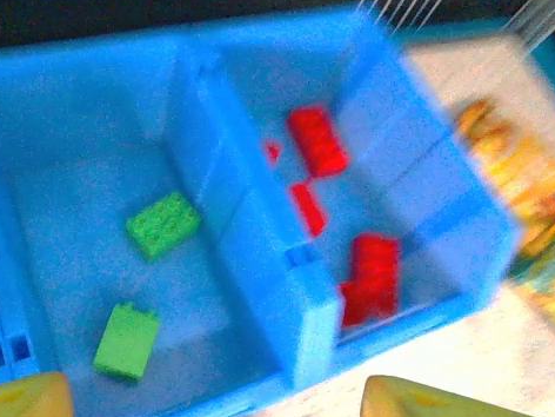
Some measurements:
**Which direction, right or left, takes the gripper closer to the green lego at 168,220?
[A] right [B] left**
[B] left

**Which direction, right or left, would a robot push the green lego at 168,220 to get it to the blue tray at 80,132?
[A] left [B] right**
[A] left

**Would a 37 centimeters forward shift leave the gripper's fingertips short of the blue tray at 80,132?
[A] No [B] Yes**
[A] No

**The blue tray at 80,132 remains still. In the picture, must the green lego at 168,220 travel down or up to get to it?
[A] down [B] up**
[B] up

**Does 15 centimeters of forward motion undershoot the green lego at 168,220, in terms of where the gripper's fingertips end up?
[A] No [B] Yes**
[B] Yes

